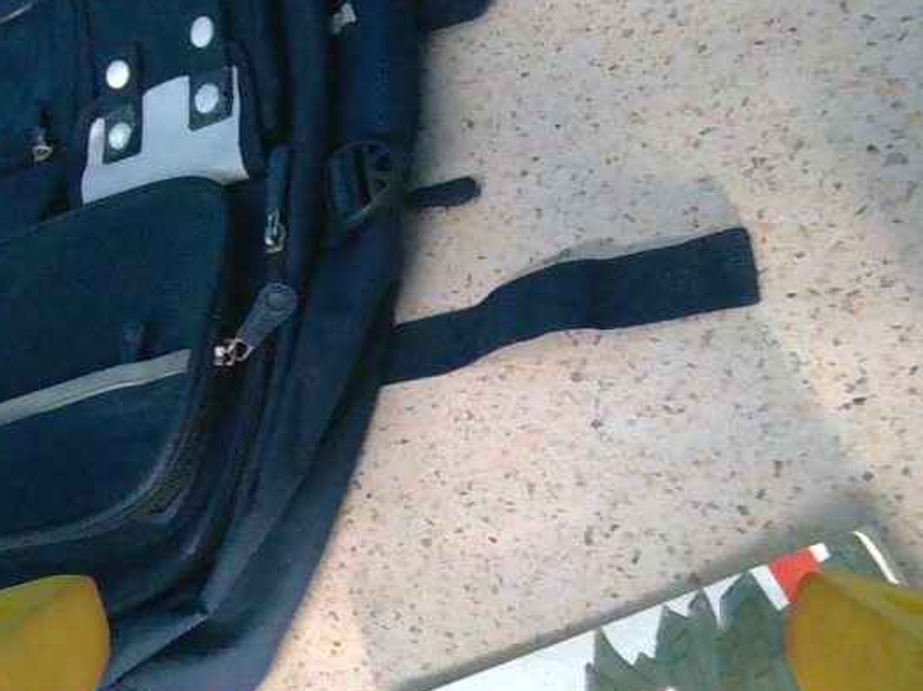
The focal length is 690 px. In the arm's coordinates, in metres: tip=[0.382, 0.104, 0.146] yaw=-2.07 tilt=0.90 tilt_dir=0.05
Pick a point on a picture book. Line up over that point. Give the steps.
Picture book: pixel (625, 683)
Going straight down, the gripper lands at: (691, 574)
Offset right in the image ≈ -0.022 m
Offset up in the image ≈ -0.031 m
Image right, in the arm's axes = (cos(yaw), sin(yaw)) = (cos(-2.07), sin(-2.07)) = (-0.479, -0.878)
Image up, in the arm's axes = (-sin(yaw), cos(yaw)) = (0.878, -0.479)
Move = offset right × image right + offset up × image up = -0.022 × (-0.479, -0.878) + (-0.031) × (0.878, -0.479) = (-0.017, 0.034) m
Target = tip + move = (0.382, 0.104) + (-0.017, 0.034) = (0.365, 0.138) m
Length of the move = √((-0.017)² + 0.034²) = 0.038 m
Lined up before the move (within 0.02 m)? 0.038 ≥ 0.02, so no
